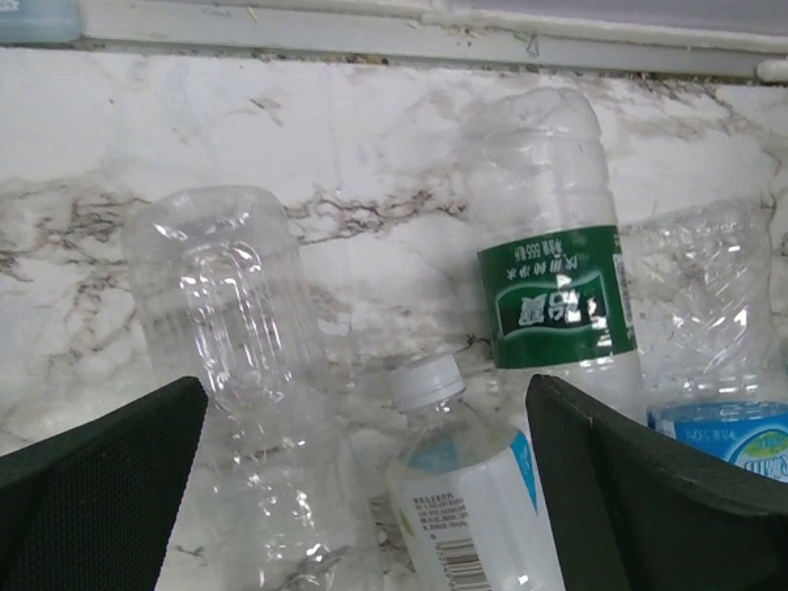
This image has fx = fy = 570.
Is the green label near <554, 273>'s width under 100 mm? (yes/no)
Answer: Yes.
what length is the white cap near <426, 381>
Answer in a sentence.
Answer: The real-world length of the white cap near <426, 381> comes to approximately 30 mm.
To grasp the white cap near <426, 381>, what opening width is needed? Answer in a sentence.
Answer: To fit around the white cap near <426, 381>, the fingers should spread 18 mm.
